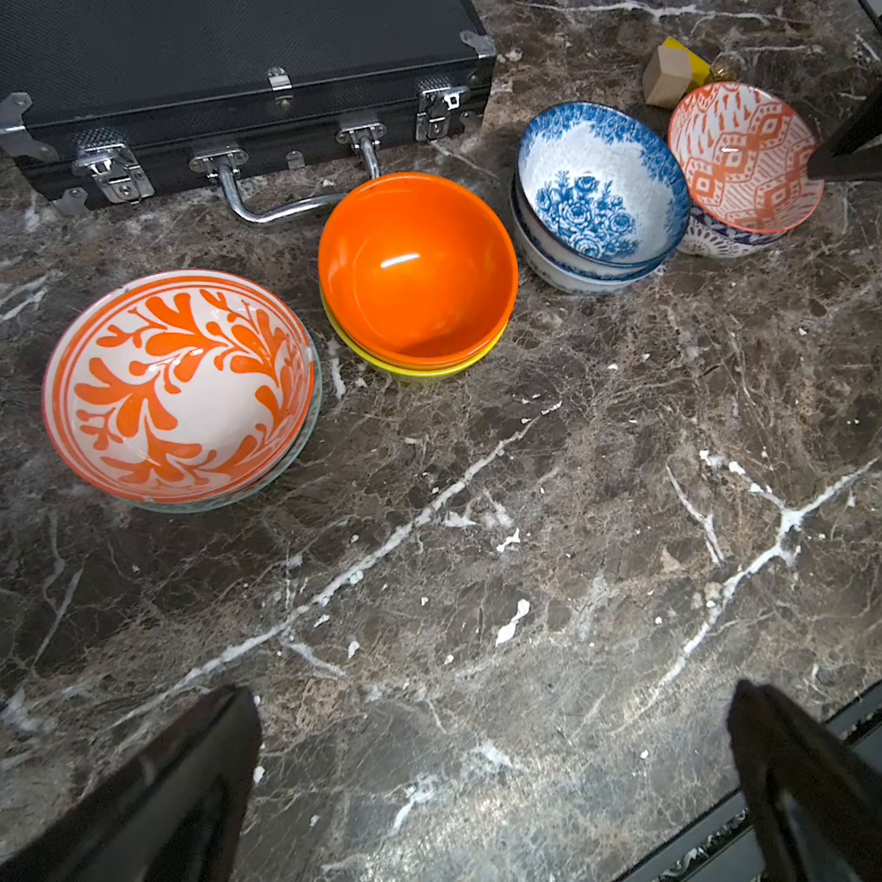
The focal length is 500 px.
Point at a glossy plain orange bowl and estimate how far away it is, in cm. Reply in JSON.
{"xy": [418, 267], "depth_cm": 31.3}
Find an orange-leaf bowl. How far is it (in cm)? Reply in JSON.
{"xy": [183, 383], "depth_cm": 27.1}
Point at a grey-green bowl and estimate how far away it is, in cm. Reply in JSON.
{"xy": [305, 433], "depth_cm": 23.9}
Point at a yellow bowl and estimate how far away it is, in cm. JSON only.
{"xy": [411, 373], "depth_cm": 27.1}
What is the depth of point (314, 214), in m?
0.347
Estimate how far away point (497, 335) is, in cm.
27.7
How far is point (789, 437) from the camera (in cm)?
37.3
